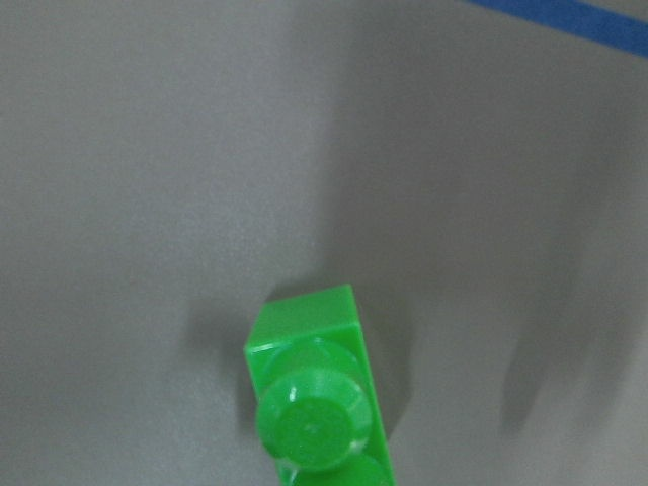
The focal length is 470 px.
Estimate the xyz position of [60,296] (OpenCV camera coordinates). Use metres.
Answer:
(-0.087, 0.018, 0.154)

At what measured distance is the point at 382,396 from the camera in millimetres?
156

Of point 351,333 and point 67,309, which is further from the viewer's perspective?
point 67,309

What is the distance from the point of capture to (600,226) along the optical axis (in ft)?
0.485

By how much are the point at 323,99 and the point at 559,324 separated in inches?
4.13

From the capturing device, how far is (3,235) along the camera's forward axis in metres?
0.151

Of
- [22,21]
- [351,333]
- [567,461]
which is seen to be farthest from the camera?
[567,461]

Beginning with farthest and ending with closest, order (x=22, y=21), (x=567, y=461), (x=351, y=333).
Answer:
(x=567, y=461) → (x=22, y=21) → (x=351, y=333)

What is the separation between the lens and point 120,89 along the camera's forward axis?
0.470ft

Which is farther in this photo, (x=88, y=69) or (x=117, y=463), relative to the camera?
(x=117, y=463)

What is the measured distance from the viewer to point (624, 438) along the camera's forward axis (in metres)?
0.159

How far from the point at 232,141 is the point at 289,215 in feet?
0.096

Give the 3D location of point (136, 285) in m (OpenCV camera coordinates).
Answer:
(-0.062, 0.014, 0.153)

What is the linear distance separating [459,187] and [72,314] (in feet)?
0.436

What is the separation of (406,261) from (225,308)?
0.200ft

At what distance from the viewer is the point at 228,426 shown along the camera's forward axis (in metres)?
0.159

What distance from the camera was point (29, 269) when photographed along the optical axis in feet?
0.502

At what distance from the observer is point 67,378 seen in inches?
6.23

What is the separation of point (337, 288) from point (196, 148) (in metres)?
0.063

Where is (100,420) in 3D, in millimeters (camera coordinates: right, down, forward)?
(-77, 62, 160)

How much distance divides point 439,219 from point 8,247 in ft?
0.459

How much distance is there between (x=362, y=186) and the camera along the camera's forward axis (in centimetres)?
14.9
